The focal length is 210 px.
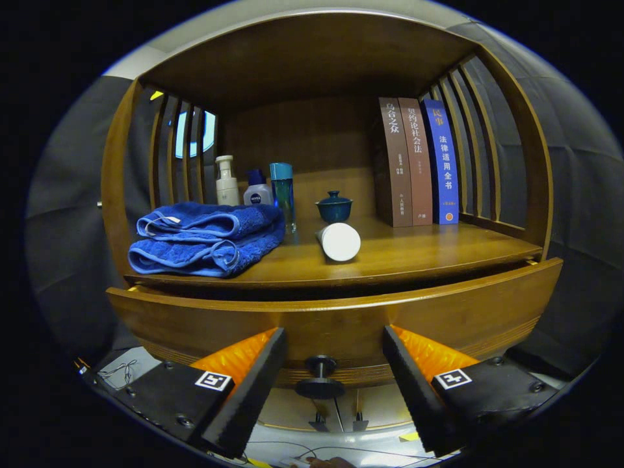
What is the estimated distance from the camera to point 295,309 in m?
0.128

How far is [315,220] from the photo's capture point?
485mm

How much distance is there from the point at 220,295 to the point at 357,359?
0.461ft

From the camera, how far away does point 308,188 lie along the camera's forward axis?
502 mm

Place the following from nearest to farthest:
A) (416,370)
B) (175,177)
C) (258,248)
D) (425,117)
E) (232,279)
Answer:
(416,370), (232,279), (258,248), (425,117), (175,177)

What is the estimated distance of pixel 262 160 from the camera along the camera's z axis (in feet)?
1.631

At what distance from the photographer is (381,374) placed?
12.4 centimetres

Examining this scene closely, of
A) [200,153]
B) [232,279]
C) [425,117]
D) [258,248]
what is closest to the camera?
[232,279]

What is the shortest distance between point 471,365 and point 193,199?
1.596 ft

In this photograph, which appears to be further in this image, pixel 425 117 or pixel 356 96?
pixel 356 96

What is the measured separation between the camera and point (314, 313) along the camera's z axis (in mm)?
126

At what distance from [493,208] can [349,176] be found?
330 millimetres

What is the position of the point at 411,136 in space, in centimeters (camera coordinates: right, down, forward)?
(15.9, -19.1, 29.2)

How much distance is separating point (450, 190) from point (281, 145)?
0.399 metres

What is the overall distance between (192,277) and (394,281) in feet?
0.648

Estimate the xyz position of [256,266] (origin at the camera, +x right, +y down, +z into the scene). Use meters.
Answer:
(-0.059, 0.038, 0.217)

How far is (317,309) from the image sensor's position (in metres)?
0.127

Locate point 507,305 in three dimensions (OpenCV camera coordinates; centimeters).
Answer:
(16.5, 6.9, 11.2)

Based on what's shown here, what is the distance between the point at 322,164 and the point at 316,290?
399 mm

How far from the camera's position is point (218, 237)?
0.210m

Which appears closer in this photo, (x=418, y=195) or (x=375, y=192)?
(x=418, y=195)

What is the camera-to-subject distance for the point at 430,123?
10.87 inches

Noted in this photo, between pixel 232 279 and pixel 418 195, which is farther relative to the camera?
pixel 418 195
